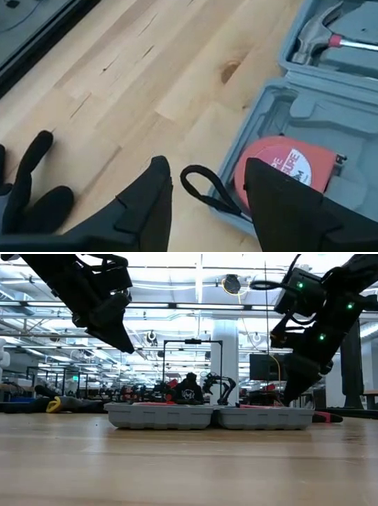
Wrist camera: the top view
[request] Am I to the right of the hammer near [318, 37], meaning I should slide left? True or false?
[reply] False.
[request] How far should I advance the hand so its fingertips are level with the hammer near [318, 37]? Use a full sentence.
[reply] The forward distance from the fingertips along the tool axis to the hammer near [318, 37] is 0.170 m.
